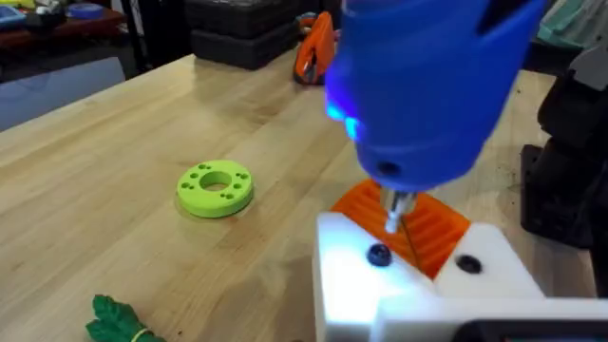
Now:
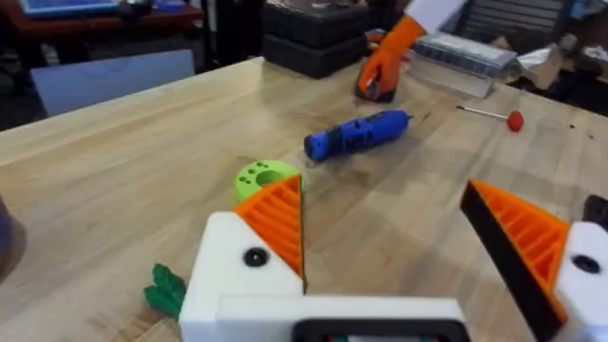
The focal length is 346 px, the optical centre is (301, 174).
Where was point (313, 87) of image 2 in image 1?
[251, 79]
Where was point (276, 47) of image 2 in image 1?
[206, 42]
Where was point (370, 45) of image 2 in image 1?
[303, 29]
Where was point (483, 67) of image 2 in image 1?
hidden
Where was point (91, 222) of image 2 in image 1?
[16, 262]
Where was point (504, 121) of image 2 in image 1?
hidden
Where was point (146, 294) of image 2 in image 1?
[90, 331]
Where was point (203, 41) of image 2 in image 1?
[132, 46]
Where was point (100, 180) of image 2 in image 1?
[21, 213]
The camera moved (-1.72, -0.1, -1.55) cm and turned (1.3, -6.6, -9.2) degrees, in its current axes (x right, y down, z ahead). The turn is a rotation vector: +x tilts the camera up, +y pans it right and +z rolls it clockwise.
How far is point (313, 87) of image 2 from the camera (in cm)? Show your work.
In image 1: (251, 79)
Lens distortion: small
Corrected for the turn = (251, 79) rotated by (-1.3, 6.6, 9.2) degrees = (306, 85)
Parallax in x = 306 − 313 = -7 px, too small to triangulate
Depth by eye ≈ 72.8 cm
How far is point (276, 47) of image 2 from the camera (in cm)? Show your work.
In image 1: (206, 42)
Lens distortion: small
Corrected for the turn = (206, 42) rotated by (-1.3, 6.6, 9.2) degrees = (269, 44)
Parallax in x = 269 − 276 = -7 px, too small to triangulate
Depth by eye ≈ 77.8 cm
